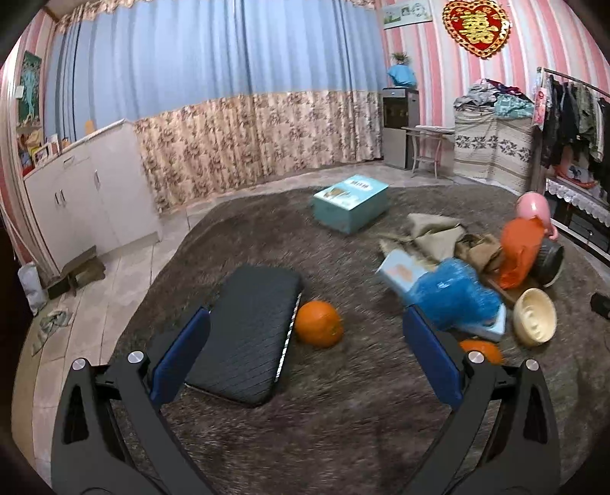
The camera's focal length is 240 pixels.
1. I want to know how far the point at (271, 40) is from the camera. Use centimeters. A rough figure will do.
Somewhere near 173 cm.
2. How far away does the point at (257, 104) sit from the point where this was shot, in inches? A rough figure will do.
The depth is 80 in.
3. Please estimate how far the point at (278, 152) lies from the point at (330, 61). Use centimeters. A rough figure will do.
Straight line: 127 cm.
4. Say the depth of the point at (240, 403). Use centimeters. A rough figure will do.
Looks like 14 cm.
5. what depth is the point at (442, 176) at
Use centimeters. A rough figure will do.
Looks like 228 cm.
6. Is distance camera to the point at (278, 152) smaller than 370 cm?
yes
